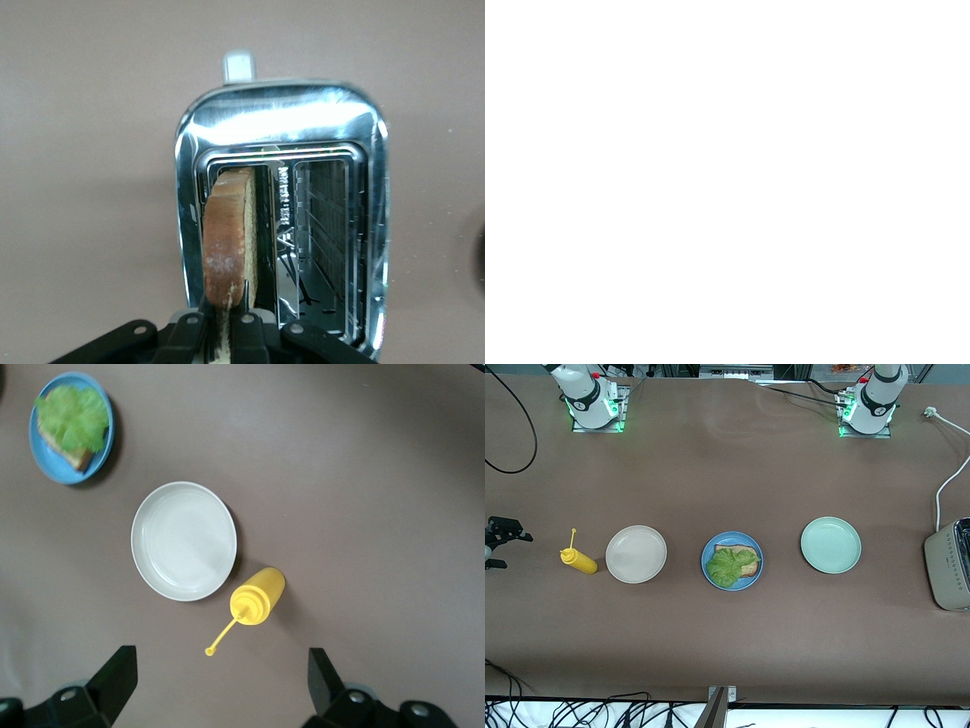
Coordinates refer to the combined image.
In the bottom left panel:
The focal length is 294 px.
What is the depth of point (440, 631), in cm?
39.9
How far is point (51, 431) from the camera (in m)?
0.542
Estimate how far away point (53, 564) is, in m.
0.611
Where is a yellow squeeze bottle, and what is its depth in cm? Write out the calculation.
Pixel: (258, 596)
Opposite edges: (230, 600), (256, 625)
Span in pixels = √((256 - 230)² + (625 - 600)²) = 36 px
Real span ≈ 4.0 cm
Distance from the camera = focal length × real span / span in pixels = 294 × 4.0 / 36 = 32.7 cm
